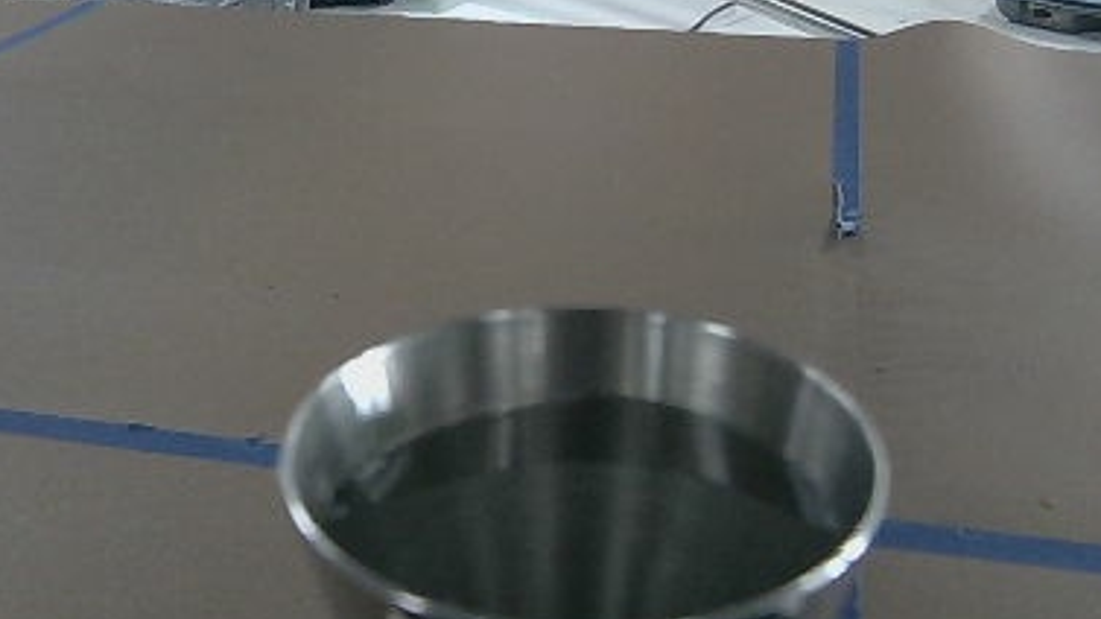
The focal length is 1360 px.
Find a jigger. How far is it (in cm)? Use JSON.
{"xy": [588, 524], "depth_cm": 12.5}
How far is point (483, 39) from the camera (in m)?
0.668
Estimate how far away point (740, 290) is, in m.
0.401
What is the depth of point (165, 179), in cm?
49.1
